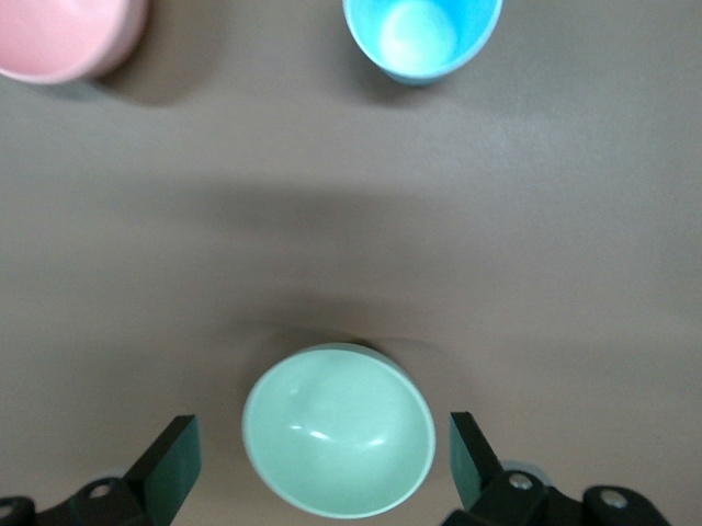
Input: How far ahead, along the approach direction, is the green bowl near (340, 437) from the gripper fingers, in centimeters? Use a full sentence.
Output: The forward distance from the fingertips along the gripper's pointing direction to the green bowl near (340, 437) is 17cm.
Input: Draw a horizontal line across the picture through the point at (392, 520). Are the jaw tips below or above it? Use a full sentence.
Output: The jaw tips appear above the point at (392, 520) in the picture.
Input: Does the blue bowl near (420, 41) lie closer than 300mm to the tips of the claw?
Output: Yes.
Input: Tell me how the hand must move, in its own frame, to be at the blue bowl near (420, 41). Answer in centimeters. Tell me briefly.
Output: Move the gripper 6cm right, 19cm up and 14cm forward.
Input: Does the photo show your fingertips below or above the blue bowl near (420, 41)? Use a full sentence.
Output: In the photo, the fingertips are below the blue bowl near (420, 41).
